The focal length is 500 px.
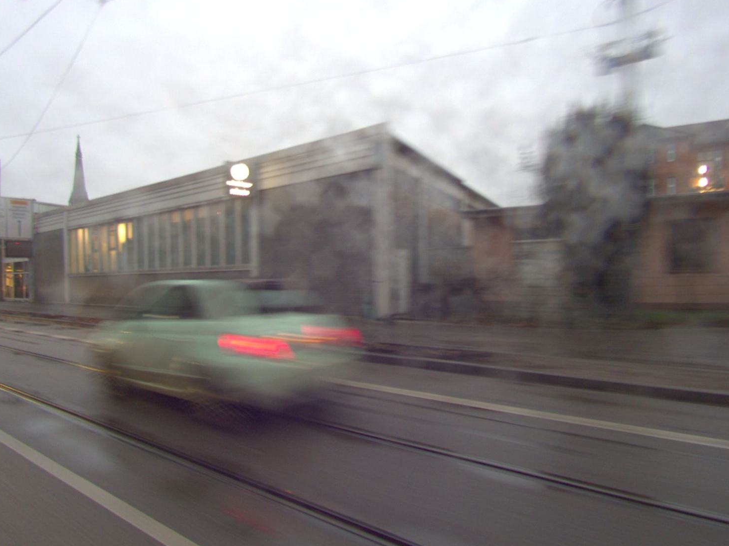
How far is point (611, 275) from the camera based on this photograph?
12.6 metres

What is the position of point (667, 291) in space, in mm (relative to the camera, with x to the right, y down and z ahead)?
(8940, 541, 15433)

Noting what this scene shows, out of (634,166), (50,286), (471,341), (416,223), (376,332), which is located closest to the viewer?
(376,332)

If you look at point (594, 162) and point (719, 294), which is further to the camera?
point (719, 294)

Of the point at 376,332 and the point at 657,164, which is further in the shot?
the point at 657,164

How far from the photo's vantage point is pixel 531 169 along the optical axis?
1315cm

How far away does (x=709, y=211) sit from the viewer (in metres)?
15.0

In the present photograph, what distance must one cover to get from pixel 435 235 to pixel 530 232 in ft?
12.8

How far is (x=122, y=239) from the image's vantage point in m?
25.3

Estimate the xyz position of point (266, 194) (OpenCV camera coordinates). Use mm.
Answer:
(-3684, -2881, 18404)

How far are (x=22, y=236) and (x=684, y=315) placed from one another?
117 ft

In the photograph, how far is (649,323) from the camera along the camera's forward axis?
11.9 metres

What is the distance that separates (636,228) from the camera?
1203 centimetres

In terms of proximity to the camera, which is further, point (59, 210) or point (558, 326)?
point (59, 210)

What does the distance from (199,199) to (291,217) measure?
5.78m

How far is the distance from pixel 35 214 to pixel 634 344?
36.6 m

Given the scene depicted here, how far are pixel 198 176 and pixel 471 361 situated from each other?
16.1m

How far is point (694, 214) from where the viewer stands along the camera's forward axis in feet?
49.7

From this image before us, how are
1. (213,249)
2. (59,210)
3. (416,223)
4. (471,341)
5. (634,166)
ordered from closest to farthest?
(471,341) < (634,166) < (416,223) < (213,249) < (59,210)

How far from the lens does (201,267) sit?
69.2 ft

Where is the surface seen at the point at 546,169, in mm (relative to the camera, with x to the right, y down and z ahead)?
(4701, -2628, 13272)

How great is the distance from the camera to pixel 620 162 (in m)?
12.5

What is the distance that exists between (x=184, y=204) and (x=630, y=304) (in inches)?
693
